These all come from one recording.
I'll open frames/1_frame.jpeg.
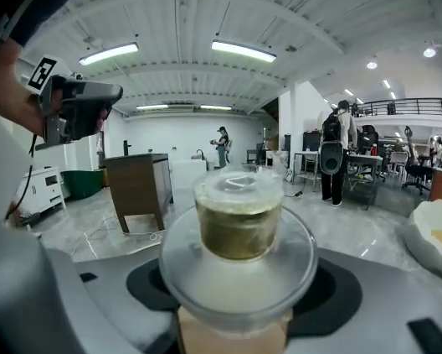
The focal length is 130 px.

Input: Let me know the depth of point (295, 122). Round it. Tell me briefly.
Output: Close to 2.7 m.
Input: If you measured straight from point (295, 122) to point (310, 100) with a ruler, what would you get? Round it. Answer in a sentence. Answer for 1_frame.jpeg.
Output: I'd say 1.9 m.
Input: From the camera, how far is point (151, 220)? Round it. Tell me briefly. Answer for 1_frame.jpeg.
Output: About 1.4 m from the camera.
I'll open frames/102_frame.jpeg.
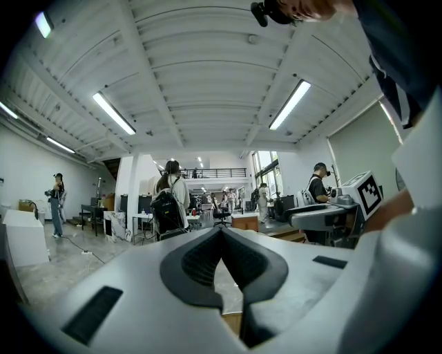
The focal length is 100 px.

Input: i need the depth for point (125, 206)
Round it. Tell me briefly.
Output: Depth: 2.6 m.
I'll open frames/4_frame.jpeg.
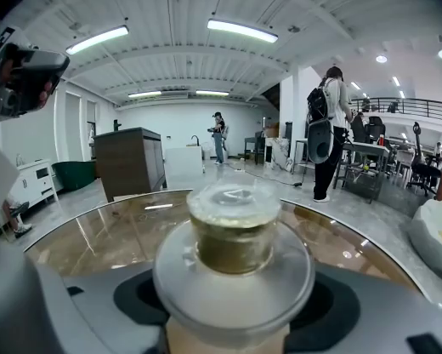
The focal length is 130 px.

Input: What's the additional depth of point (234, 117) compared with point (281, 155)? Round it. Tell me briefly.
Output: Just about 2.3 m.
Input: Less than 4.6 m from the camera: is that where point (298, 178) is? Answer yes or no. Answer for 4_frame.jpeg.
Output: Yes.
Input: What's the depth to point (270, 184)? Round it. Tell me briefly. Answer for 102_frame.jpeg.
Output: Around 5.7 m.
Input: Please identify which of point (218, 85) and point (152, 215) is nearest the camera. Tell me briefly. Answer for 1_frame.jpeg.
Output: Point (152, 215), I think.
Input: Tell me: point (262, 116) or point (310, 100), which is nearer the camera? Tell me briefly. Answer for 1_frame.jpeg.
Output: Going with point (310, 100).
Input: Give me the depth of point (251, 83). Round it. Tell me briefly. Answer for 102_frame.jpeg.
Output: About 1.3 m from the camera.
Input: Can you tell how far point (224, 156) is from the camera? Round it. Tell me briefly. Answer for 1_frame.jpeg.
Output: About 4.1 m.
